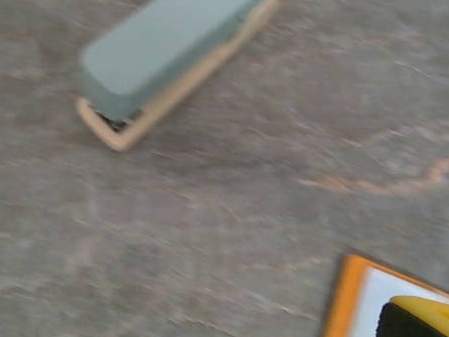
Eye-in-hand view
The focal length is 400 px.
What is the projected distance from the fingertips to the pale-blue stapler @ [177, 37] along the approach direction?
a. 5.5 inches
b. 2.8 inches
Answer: a.
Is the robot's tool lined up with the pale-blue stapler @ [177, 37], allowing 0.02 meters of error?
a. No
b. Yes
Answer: a.
